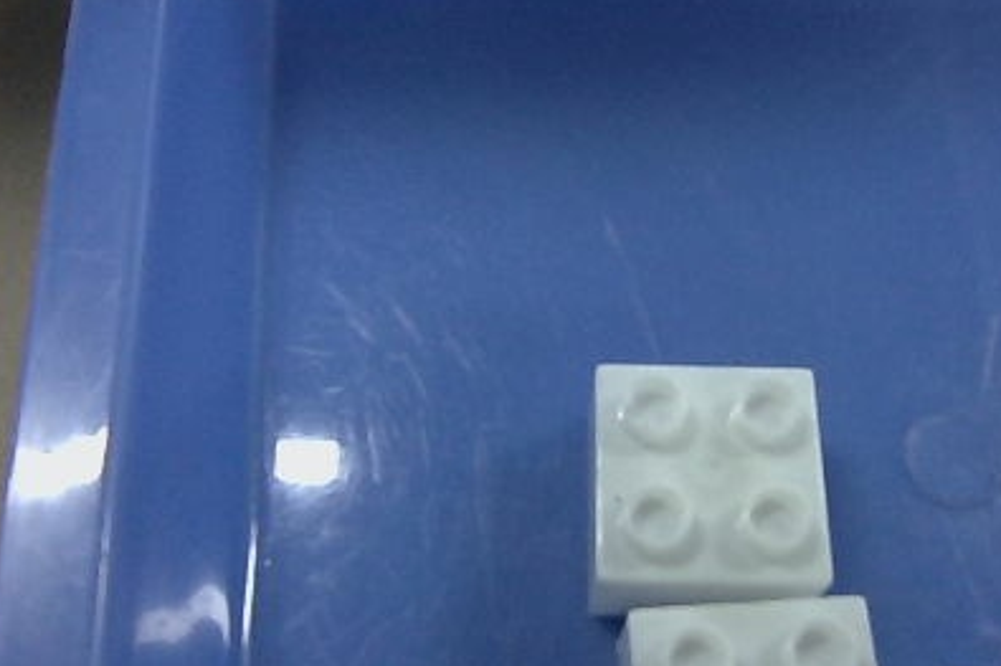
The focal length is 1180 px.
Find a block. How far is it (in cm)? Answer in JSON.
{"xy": [713, 500], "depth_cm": 16.4}
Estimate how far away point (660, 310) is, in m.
0.199
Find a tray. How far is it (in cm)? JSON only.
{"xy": [959, 72], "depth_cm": 22.7}
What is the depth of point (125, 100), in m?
0.178
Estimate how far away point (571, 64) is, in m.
0.223
